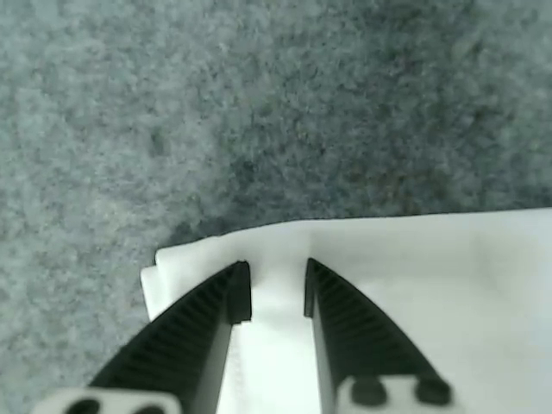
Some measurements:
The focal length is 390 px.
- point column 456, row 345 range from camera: 0.12 m
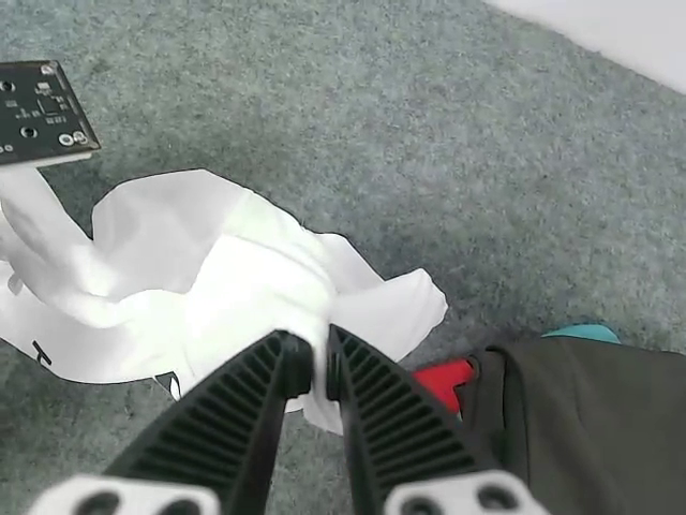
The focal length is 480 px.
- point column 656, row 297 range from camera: 0.39 m
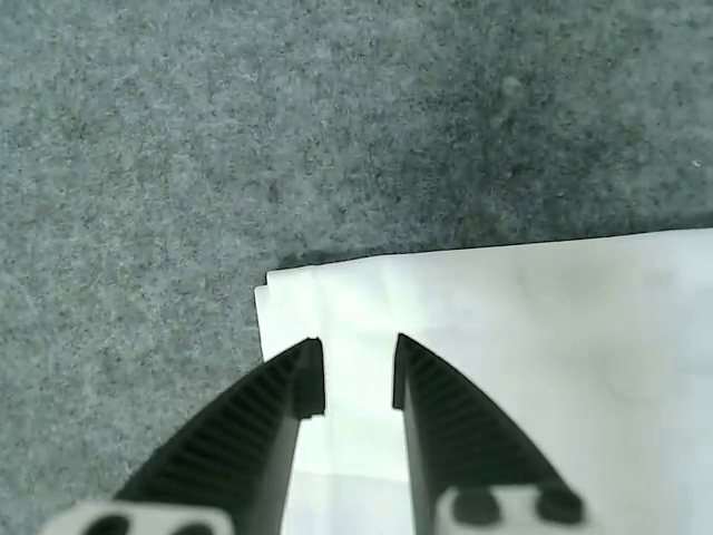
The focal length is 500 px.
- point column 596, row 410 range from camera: 0.20 m
